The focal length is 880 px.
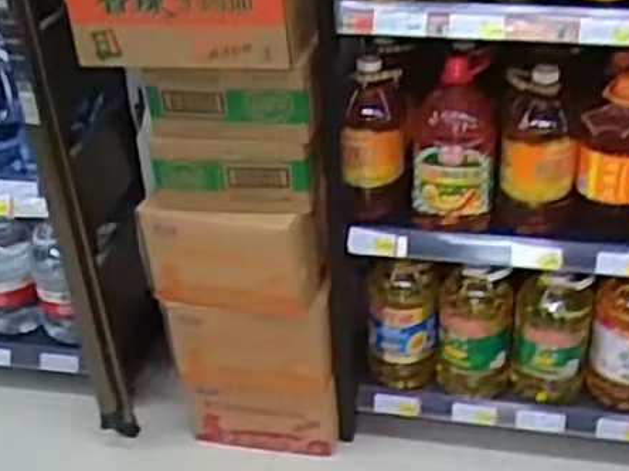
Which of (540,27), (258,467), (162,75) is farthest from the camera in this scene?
(258,467)

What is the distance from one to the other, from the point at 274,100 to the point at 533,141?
454 millimetres

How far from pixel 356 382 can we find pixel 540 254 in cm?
51.6

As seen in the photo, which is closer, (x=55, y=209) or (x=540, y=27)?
(x=540, y=27)

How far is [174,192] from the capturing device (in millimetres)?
1626

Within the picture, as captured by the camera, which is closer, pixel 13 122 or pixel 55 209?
pixel 55 209

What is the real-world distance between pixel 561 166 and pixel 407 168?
317 millimetres

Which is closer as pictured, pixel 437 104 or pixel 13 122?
pixel 437 104

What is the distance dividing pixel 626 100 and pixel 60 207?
1024mm

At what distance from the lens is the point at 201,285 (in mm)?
1717

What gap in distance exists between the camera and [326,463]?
1.890 meters

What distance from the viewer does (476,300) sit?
177.6cm

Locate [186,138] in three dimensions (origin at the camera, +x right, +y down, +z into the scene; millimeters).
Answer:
(-227, -173, 1579)

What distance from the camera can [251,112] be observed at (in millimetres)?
1501

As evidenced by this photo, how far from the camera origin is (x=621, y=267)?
1.539 meters

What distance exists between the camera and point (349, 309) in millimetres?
1796

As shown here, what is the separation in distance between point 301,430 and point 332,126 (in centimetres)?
67.7

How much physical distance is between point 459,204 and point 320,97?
329 mm

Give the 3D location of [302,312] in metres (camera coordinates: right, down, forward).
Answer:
(-0.023, 0.153, 1.754)

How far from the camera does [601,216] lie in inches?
62.66

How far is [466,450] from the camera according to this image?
6.083 ft

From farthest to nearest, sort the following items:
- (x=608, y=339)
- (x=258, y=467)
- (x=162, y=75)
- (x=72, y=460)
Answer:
(x=72, y=460)
(x=258, y=467)
(x=608, y=339)
(x=162, y=75)

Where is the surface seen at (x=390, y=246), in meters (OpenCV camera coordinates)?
(0.144, 0.020, 1.655)
